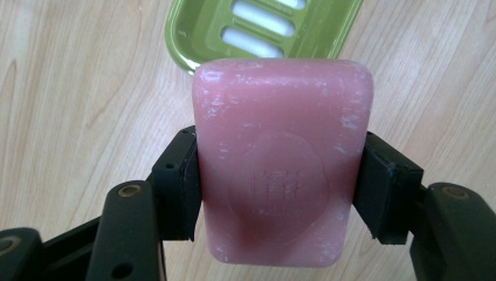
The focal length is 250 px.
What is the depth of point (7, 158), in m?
0.18
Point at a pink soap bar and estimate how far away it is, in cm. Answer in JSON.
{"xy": [281, 163], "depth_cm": 7.5}
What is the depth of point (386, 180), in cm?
6.8
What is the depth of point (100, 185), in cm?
18.4
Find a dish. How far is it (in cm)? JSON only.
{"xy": [257, 27], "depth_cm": 15.8}
